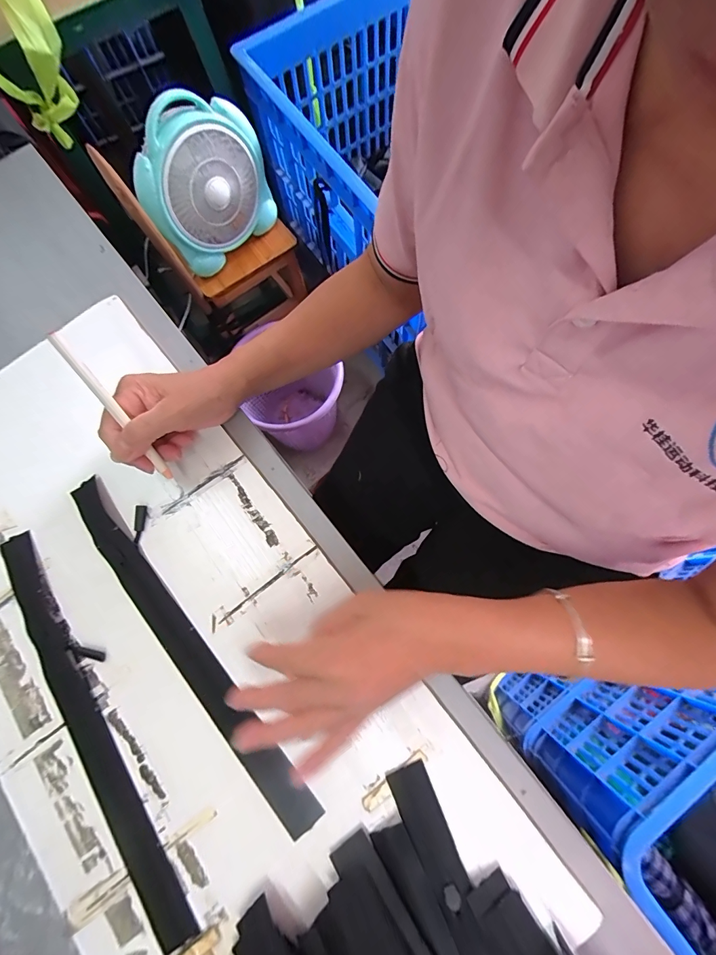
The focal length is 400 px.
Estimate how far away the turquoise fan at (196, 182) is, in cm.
74.5
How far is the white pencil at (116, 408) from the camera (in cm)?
31.9
